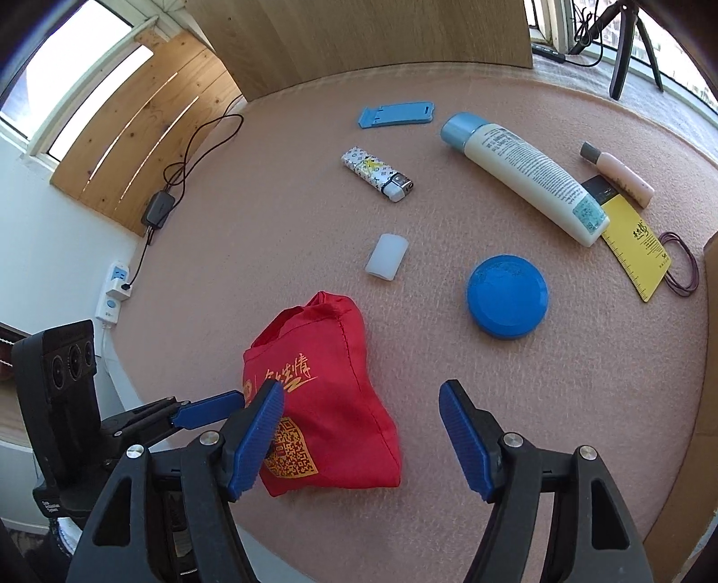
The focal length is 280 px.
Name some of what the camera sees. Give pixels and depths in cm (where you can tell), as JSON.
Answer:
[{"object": "yellow ruler card", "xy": [637, 249]}, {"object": "pale blue cap", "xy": [462, 132], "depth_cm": 16.8}, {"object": "small pink bottle", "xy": [617, 172]}, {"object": "small translucent white cap", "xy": [387, 257], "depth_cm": 18.0}, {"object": "flat blue phone stand", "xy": [396, 114], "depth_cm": 23.2}, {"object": "round blue lid", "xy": [506, 296], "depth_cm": 14.0}]

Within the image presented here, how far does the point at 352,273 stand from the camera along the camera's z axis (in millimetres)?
200

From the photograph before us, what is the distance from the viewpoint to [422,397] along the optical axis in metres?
0.156

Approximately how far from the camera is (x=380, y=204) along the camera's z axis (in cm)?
20.8

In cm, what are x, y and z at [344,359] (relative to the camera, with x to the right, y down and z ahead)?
(-0.8, 2.5, 14.3)

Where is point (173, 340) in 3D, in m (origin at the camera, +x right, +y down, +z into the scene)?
(-0.221, 0.034, 0.273)

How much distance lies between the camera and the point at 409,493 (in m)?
0.140

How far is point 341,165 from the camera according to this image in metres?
0.242

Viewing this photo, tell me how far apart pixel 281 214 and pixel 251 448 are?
231 millimetres

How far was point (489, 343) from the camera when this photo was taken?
14.9cm

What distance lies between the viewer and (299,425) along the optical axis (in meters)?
0.135

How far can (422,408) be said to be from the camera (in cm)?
15.4

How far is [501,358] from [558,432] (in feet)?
0.192

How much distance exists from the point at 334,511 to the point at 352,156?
0.287 m

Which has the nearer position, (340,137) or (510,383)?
(510,383)

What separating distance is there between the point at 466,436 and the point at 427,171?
0.198 metres

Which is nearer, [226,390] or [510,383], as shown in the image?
[510,383]
